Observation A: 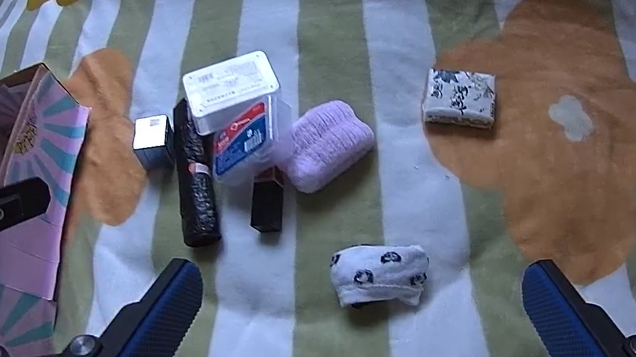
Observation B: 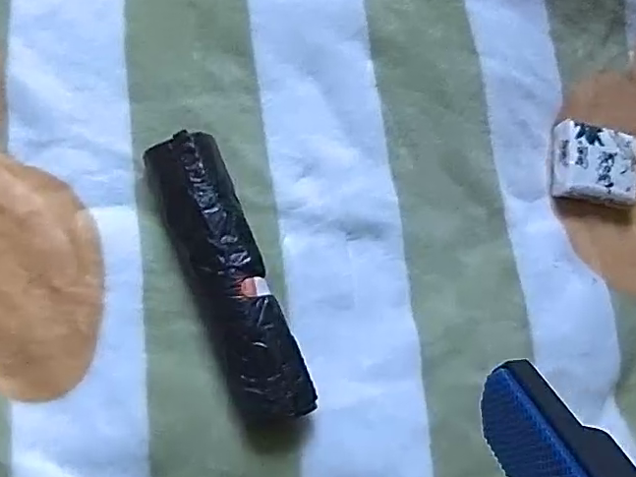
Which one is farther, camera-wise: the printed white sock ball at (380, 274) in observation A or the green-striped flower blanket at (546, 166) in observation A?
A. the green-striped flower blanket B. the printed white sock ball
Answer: A. the green-striped flower blanket
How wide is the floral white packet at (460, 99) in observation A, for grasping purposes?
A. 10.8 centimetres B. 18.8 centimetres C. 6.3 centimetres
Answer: C. 6.3 centimetres
